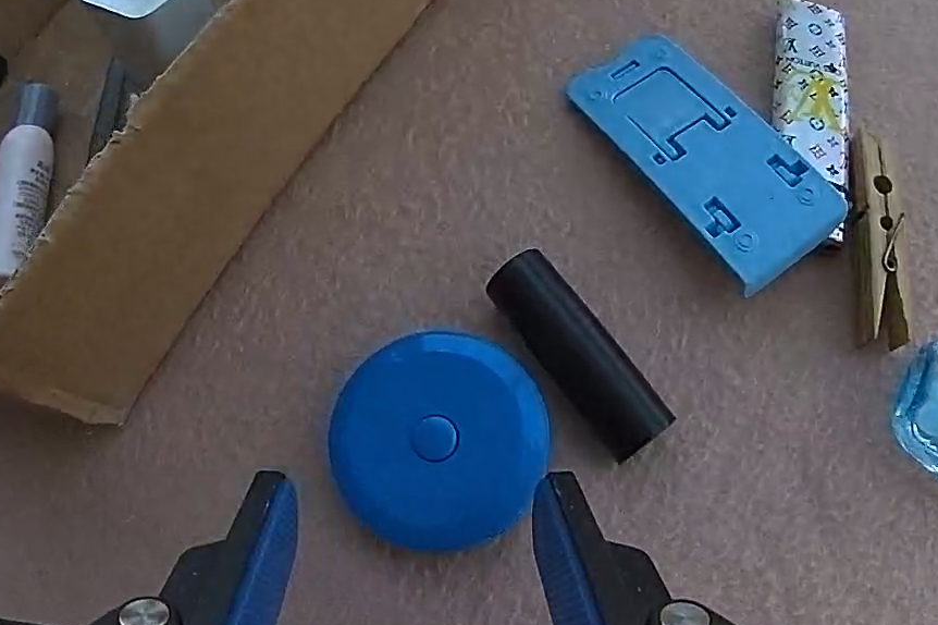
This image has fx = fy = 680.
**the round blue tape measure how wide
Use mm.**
49 mm

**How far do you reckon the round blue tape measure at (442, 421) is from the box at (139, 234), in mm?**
78 mm

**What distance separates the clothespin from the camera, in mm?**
141 mm

